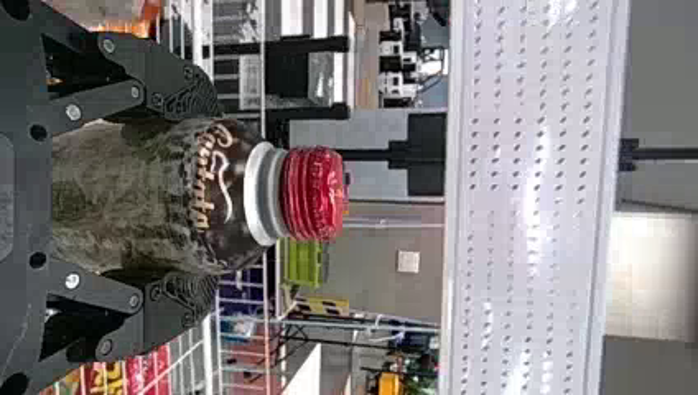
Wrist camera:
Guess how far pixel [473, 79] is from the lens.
Maybe 0.427 m.
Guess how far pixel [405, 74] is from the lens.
Maybe 8.190 m.
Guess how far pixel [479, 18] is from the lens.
Maybe 0.419 m.
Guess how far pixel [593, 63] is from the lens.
Maybe 0.401 m.
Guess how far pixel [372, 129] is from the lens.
Maybe 2.162 m.
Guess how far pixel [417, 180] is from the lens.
Maybe 1.406 m.
